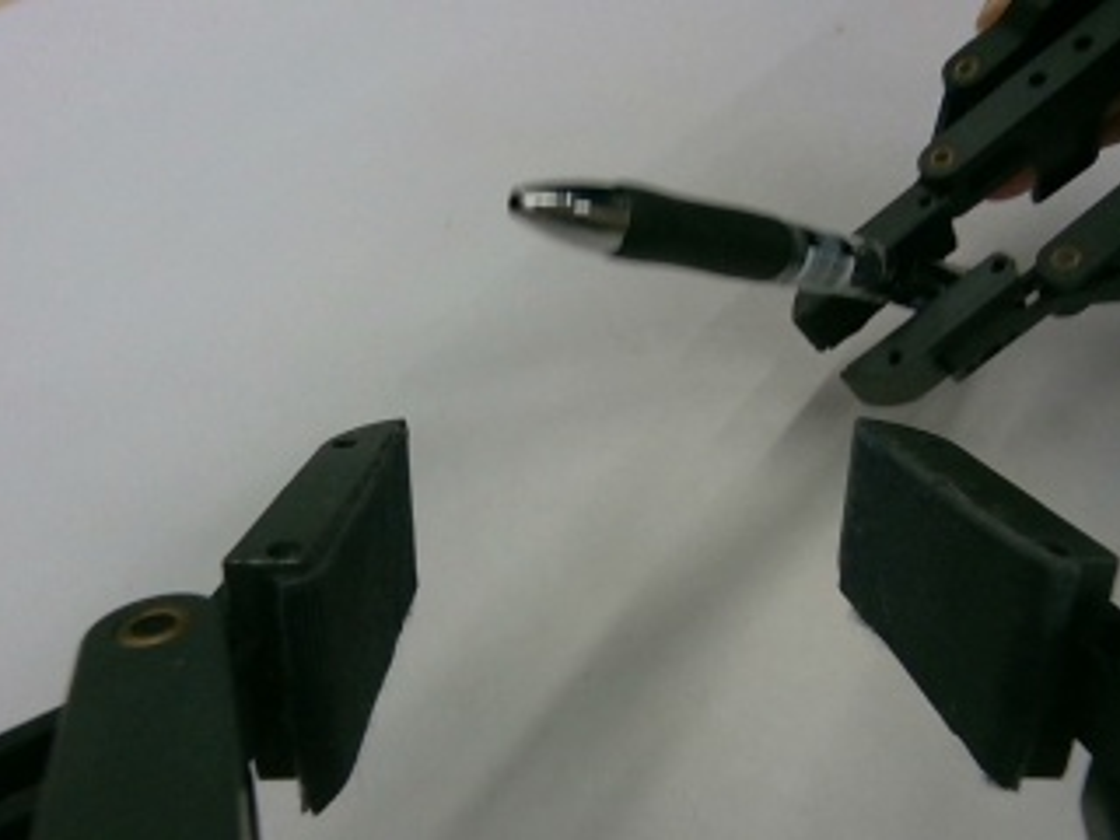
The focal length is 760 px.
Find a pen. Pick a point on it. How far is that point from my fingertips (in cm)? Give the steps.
Where the fingertips would meet: pixel (630, 471), depth ≈ 11.4 cm
Pen: pixel (621, 218), depth ≈ 12.8 cm
Ahead = object depth − fingertip depth = 12.8 − 11.4 = 1.4 cm
Right of the fingertips ≈ 0.0 cm
Down from the fingertips ≈ -4.2 cm
Straight-line distance = √(ahead² + right² + down²) = √(1.4² + 0.0² + (-4.2)²) = 4.4 cm
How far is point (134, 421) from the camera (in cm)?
19.7
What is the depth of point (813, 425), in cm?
20.4
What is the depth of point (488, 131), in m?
0.278
